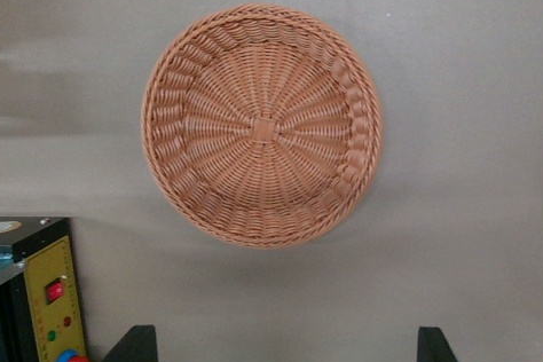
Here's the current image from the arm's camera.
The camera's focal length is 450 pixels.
- How much lateral travel brings the tool tip in line with the basket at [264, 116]? (in cm)
- The horizontal offset in the image from the tool tip to the basket is 6.2cm to the left.
- Report the depth value at the basket. (in cm)
- In this image, the depth of the basket is roughly 57.1cm.
- Operator here: in the gripper camera, should I jog up or down to aim at the basket?
- In image space, the end effector points at the basket after moving up.
